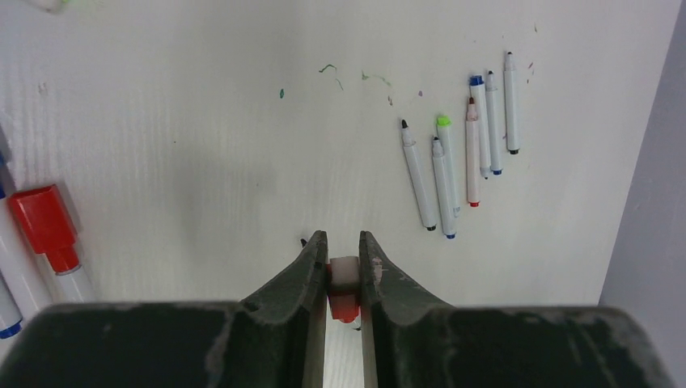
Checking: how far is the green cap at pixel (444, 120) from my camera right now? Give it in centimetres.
About 24.3 cm
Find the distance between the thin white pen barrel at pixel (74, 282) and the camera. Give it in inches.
About 5.8 in
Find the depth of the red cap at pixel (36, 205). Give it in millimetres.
About 130 mm
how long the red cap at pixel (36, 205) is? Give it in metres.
About 0.034 m
